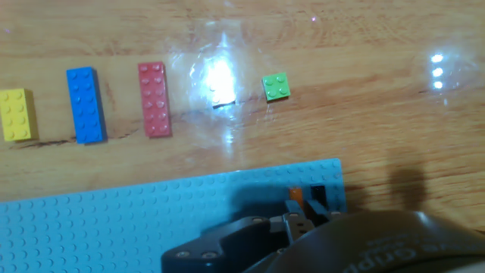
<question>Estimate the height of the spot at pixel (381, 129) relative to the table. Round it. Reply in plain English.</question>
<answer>Its height is 0 cm.</answer>
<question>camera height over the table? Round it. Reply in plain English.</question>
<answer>It's 24 cm up.</answer>
